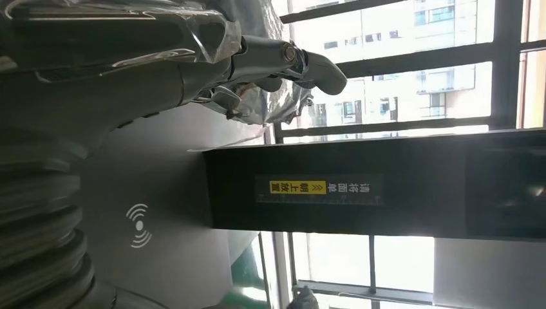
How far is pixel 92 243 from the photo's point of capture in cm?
27.3

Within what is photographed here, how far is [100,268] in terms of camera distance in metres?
0.281

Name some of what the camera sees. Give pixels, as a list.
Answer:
- black post (360, 187)
